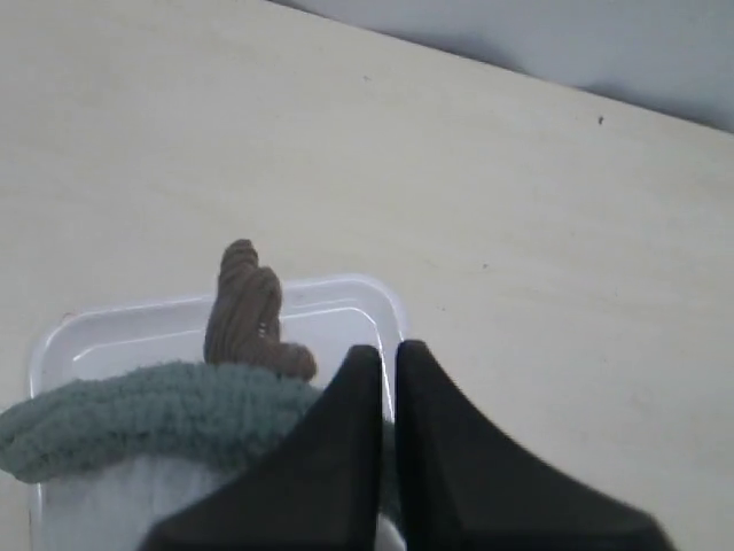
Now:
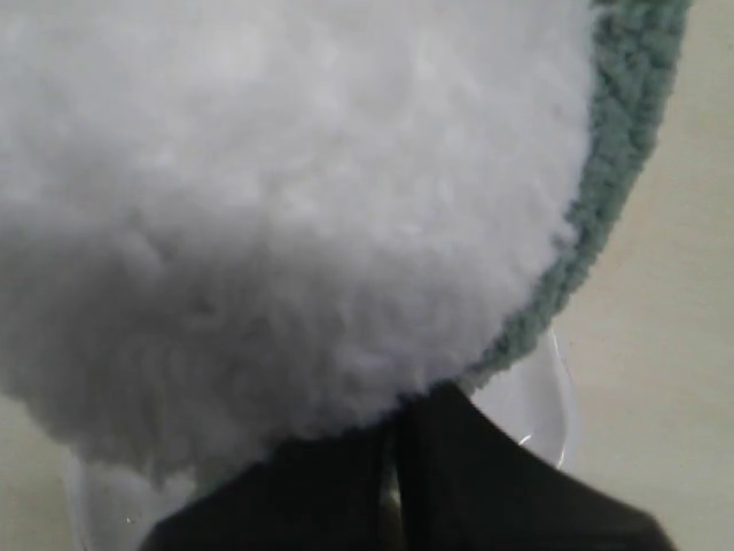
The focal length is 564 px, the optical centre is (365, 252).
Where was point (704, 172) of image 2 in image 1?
[599, 460]
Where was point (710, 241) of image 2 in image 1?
hidden
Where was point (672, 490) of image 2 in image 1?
out of view
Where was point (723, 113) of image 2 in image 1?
[609, 404]
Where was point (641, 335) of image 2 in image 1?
out of view
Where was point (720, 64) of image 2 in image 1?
[603, 361]
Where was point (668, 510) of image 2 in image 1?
out of view
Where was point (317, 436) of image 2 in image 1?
on the gripper
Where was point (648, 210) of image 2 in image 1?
hidden
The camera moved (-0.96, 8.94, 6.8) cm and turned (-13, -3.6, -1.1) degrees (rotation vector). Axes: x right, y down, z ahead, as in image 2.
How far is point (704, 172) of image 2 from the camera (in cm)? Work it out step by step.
Match in image 1: (599, 460)
Lens distortion: small
Without the rotation = (599, 460) rotated by (13, 3.6, 1.1) degrees = (624, 332)
Parallax in y = 332 − 172 = 160 px
Pixels from centre = 332 − 252 = 80 px
Depth = (focal length × move down − pixels from centre × move ahead) / parallax = (564 × 8.94 − 80 × 6.8) / 160 = (5042.16 − 544) / 160 = 4498.16 / 160 = 28.1 cm
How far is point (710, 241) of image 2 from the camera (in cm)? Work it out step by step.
Match in image 1: hidden, so can't triangulate
Estimated depth ≈ 28.4 cm
